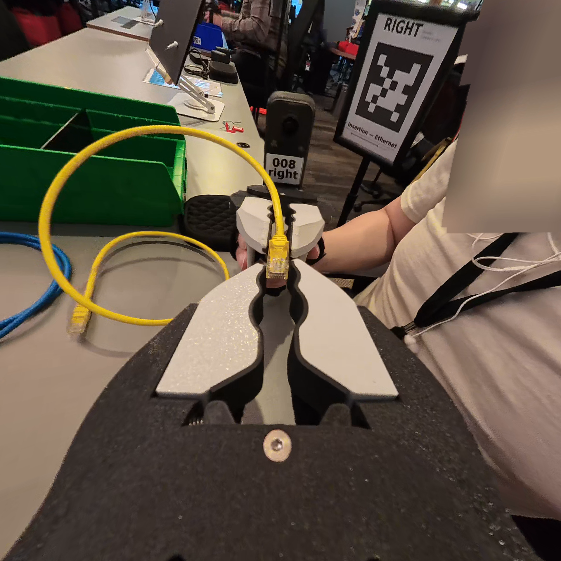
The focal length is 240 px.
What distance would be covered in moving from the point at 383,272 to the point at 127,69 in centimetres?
122.5

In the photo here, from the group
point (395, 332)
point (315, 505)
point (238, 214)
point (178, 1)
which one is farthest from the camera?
point (178, 1)

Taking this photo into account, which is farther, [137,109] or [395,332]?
[137,109]

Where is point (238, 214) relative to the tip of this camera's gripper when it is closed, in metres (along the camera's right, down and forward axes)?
(-0.030, -0.041, 0.031)

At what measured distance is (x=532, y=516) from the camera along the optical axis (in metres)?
0.210

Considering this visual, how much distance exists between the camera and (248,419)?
0.707 feet

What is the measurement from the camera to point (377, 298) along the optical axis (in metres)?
0.350

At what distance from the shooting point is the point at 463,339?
0.728 ft

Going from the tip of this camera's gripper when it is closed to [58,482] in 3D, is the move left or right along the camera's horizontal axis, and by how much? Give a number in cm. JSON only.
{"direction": "left", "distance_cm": 4.3}

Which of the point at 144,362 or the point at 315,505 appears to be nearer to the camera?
the point at 315,505

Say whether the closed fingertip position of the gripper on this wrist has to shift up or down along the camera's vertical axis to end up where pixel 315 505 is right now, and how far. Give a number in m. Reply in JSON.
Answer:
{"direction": "down", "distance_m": 0.048}

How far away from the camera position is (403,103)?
59.4cm

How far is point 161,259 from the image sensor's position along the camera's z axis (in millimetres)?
315

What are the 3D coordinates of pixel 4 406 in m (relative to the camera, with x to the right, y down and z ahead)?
(-0.217, 0.099, 0.185)

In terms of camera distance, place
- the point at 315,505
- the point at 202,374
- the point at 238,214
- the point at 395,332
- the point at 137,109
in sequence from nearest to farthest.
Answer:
the point at 315,505 < the point at 202,374 < the point at 238,214 < the point at 395,332 < the point at 137,109

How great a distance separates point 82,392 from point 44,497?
6.7 cm

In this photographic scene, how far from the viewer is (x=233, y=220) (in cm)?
36.9

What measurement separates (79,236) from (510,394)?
48.8 cm

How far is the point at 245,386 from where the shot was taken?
7.0 cm

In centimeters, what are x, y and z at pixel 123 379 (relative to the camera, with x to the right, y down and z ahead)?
(-4.4, 2.8, 6.6)

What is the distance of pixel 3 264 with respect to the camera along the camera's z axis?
0.857 feet

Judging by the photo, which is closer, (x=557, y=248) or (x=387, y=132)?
(x=557, y=248)

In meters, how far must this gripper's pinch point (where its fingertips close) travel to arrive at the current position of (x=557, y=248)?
0.216

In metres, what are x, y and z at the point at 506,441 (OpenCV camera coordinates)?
(0.185, 0.131, 0.192)

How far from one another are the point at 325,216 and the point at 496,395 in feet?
0.681

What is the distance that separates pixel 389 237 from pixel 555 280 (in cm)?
22.8

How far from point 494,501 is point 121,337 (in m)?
0.280
